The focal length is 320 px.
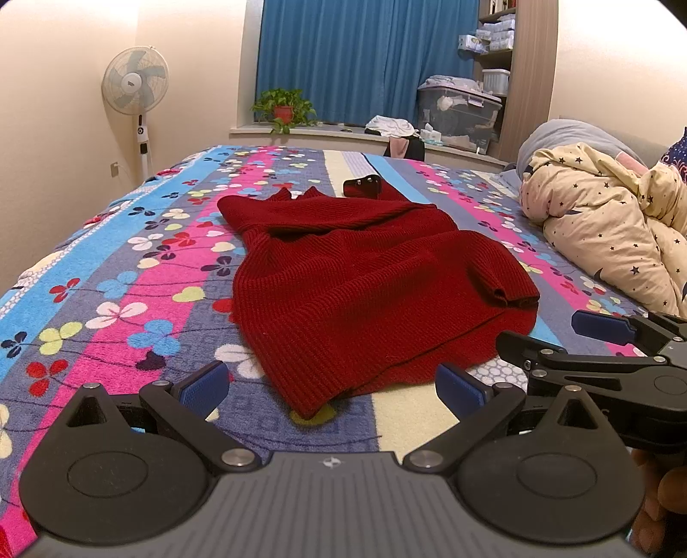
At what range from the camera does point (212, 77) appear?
162.7 cm

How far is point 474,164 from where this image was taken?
204.3cm

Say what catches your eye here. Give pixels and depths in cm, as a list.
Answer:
- dark red knit sweater (365, 292): 37.3 cm
- flowered bedsheet (129, 275): 42.6 cm

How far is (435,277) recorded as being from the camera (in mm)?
466

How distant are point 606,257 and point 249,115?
2331 millimetres

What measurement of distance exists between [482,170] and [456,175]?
84.2cm

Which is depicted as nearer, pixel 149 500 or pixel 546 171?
pixel 149 500

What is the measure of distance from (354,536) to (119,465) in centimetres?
4.9

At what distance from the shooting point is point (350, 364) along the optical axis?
300 millimetres

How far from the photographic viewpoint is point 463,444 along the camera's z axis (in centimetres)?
6.3

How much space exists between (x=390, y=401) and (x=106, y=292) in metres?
0.41

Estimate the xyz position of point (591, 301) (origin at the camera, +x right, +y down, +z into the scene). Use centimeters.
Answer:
(55.9, 3.0, 53.2)

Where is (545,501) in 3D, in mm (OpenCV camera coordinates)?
(39, 40, 39)

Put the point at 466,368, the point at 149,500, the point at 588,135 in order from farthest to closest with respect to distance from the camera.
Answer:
the point at 588,135 > the point at 466,368 > the point at 149,500

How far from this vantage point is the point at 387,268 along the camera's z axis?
1.369ft

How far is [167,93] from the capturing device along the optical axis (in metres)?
1.59

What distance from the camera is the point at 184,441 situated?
0.06 meters

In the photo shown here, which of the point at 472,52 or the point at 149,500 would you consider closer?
the point at 149,500
